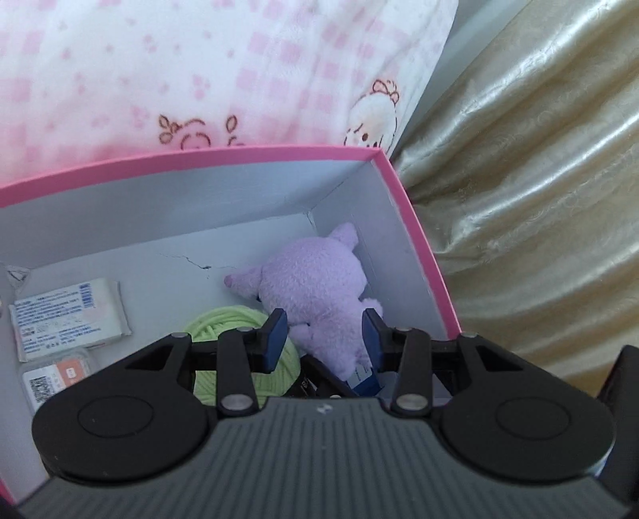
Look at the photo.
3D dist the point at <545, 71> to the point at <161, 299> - 56 cm
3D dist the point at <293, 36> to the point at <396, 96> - 14 cm
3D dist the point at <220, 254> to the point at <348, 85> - 18 cm
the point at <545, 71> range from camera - 30 cm
